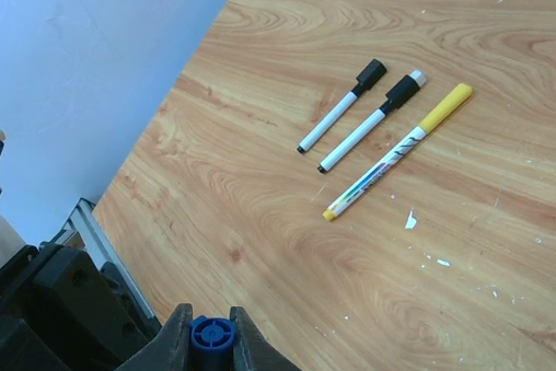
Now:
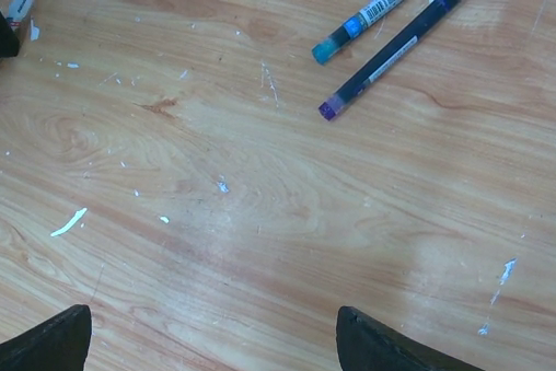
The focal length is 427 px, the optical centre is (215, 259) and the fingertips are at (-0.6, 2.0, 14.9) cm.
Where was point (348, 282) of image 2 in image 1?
out of view
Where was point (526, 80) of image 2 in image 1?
out of view
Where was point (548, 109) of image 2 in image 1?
out of view
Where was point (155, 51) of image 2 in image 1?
[554, 279]
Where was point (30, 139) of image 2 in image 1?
[373, 314]
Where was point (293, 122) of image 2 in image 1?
out of view
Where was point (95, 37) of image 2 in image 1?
[478, 244]
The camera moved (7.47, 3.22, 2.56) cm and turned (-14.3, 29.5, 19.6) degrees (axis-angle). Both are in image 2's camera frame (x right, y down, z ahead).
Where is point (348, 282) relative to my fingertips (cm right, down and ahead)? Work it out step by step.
In image 1: out of view, so can't triangulate
Depth by eye ~ 23.7 cm
Right of the camera = (x - centre x) * depth / focal length = (348 - 215) * 23.7 / 427 = 7.4 cm
Down from the camera = (y - centre y) * depth / focal length = (282 - 259) * 23.7 / 427 = 1.3 cm
From the fingertips = (right, down, depth) - fingertips = (7.4, 1.3, 23.7) - (-0.6, 2.0, 14.9) = (8.0, -0.7, 8.8) cm
Between the fingers? no
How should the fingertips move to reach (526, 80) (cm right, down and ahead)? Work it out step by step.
In image 1: out of view, so can't triangulate
Depth by eye ~ 20.8 cm
Right of the camera ~ 15.4 cm
Down from the camera ~ -8.9 cm
From the fingertips = (right, down, depth) - fingertips = (15.4, -8.9, 20.8) - (-0.6, 2.0, 14.9) = (16.0, -10.9, 5.9) cm
Between the fingers? no
